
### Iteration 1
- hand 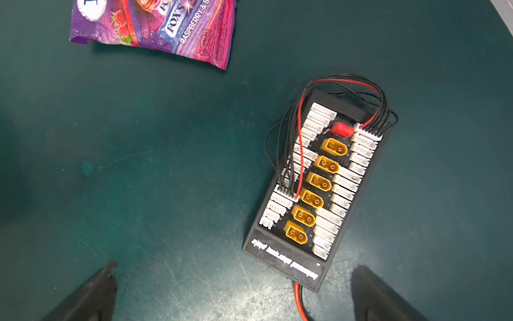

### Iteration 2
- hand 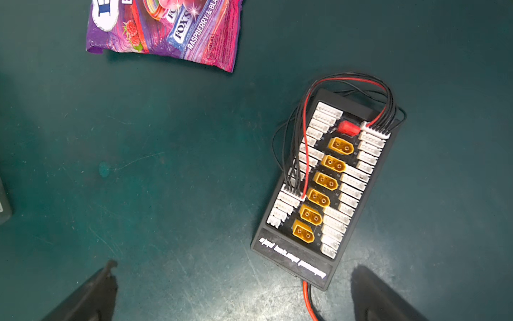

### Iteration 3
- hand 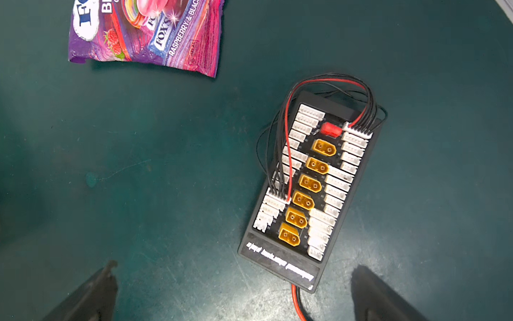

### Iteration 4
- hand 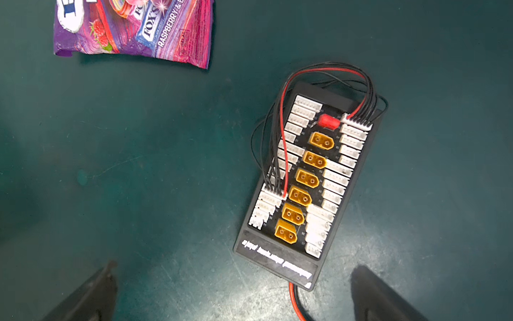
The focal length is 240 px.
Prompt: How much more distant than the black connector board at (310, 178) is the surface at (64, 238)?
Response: 4.5 cm

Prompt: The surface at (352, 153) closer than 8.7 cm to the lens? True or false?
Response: false

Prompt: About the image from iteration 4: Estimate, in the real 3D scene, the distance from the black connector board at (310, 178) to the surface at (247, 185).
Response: 5.6 cm

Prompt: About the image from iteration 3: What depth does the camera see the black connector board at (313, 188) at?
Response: 19.4 cm

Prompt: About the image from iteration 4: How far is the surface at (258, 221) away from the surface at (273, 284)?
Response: 5.7 cm

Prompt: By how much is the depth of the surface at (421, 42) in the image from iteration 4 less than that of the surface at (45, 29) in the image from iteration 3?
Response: 4.2 cm

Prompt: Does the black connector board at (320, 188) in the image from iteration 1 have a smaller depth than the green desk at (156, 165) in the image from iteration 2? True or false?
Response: true

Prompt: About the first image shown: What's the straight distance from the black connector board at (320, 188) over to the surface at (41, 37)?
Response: 30.5 cm

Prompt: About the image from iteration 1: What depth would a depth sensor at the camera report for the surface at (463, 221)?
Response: 21.6 cm

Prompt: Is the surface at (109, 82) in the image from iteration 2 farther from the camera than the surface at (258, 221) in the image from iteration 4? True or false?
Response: true

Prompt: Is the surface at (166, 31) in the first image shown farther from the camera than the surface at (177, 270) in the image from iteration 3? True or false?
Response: false

